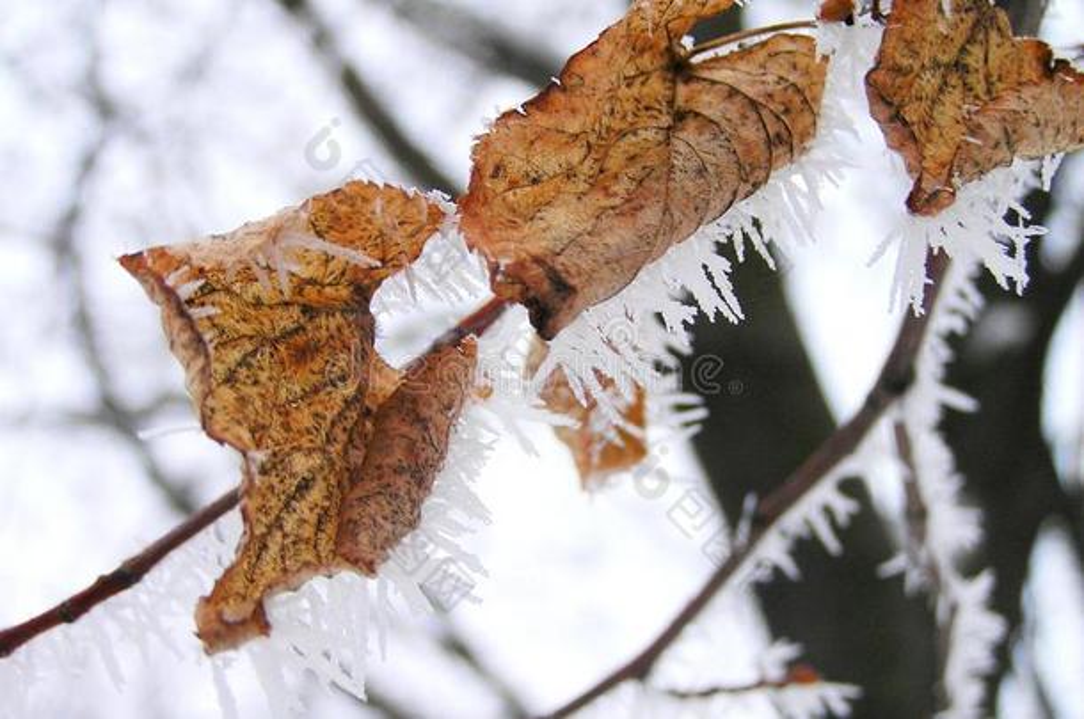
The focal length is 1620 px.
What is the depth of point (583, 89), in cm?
17.1
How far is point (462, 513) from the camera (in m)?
0.188
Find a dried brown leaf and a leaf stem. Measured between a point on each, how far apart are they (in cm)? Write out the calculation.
Dried brown leaf: at (285, 371), depth ≈ 17.3 cm
Leaf stem: at (749, 34), depth ≈ 17.8 cm
Difference across the image ≈ 6.2 cm
Depth difference = 17.8 − 17.3 = 0.5 cm
Straight-line distance = √(difference across the image² + depth difference²) = √(6.2² + 0.5²) = 6.2 cm
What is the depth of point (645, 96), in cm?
17.2
